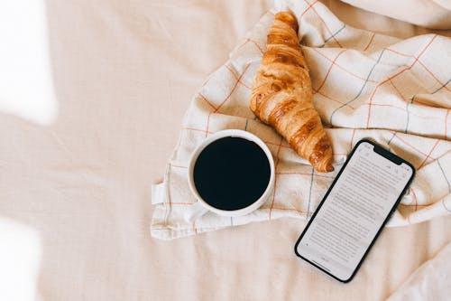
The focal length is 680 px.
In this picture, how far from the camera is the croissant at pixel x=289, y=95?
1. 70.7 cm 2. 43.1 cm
1.
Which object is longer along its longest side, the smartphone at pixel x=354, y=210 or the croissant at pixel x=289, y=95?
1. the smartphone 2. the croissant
2.
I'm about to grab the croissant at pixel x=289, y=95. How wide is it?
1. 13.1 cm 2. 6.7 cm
2.
